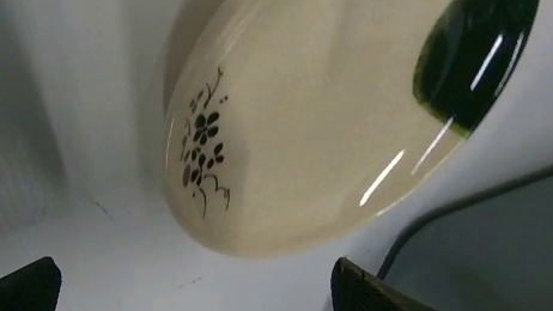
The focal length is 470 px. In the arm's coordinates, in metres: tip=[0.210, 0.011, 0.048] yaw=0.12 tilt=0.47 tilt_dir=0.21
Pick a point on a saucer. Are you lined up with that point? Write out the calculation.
Saucer: at (330, 101)
Where the gripper would land: (149, 188)
Offset right in the image ≈ 0.076 m
Offset up in the image ≈ 0.017 m
Image right, in the arm's axes = (cos(yaw), sin(yaw)) = (cos(0.12), sin(0.12)) = (0.993, 0.120)
Image up, in the arm's axes = (-sin(yaw), cos(yaw)) = (-0.120, 0.993)
Move = offset right · image right + offset up · image up = 0.076 · (0.993, 0.120) + 0.017 · (-0.120, 0.993) = (0.073, 0.026) m
Goal = tip + move = (0.210, 0.011) + (0.073, 0.026) = (0.283, 0.037) m
Length of the move = √(0.073² + 0.026²) = 0.077 m
Lined up (within 0.02 m)? 0.077 ≥ 0.02, so no
